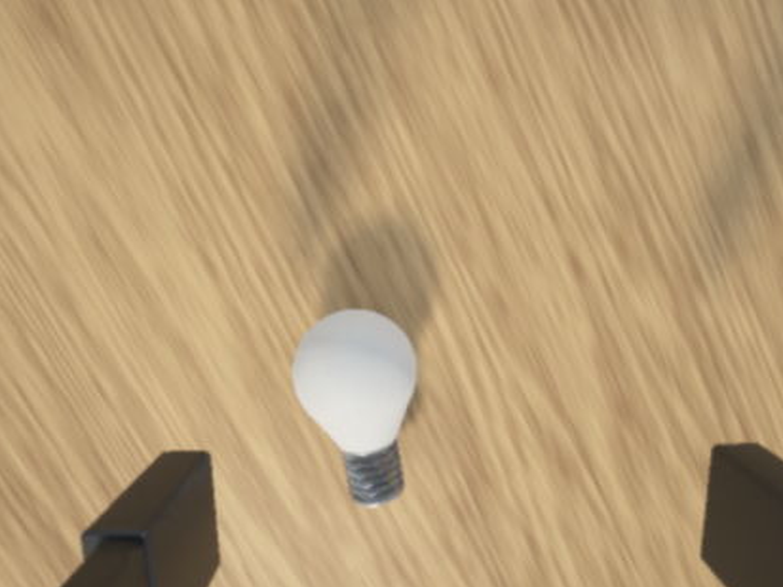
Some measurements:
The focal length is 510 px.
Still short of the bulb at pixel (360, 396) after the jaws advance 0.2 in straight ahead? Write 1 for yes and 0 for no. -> 1
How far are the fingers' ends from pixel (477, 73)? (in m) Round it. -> roughly 0.10 m
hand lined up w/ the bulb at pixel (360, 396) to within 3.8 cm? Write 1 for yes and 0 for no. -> 1
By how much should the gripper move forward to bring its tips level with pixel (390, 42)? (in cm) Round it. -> 4 cm along the approach axis.
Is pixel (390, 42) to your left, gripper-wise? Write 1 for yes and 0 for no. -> 1
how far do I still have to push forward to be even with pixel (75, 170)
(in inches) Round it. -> Around 2 in forward.
